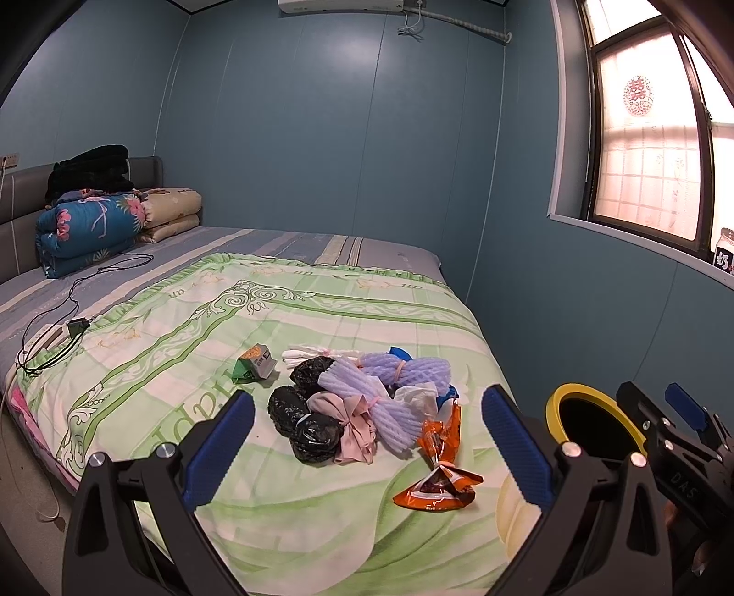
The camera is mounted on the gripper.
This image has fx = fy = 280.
is the point at (307, 218) further away than 3000 millimetres from cam
(Y/N) N.
Tell me which of the orange snack wrapper @ (440, 467) and the pink wad @ (353, 426) is more distant from the lens. Tell me briefly. The more distant is the pink wad.
Which one is more distant from the lens: the green quilt @ (320, 518) or the green carton @ (252, 364)? Tell me briefly. The green carton, I'd say.
I want the one farther from the camera, the point at (540, 218) or the point at (470, 493). Tell me briefly. That would be the point at (540, 218).
Say the depth of the point at (476, 436). Give it in mm. Tell me briefly. 345 millimetres.
How far is the point at (310, 504) from where the picture was taken? Give it in mm. Tell me briefly. Somewhere near 244 millimetres.
Going by depth from the camera, is the point at (258, 325) the nearer one relative to the point at (490, 499)? (Y/N) N.
How far is it from the green quilt @ (320, 518) over to the orange snack wrapper @ (440, 467)? Give it in mm. Tell me briefly. They're about 140 millimetres apart.
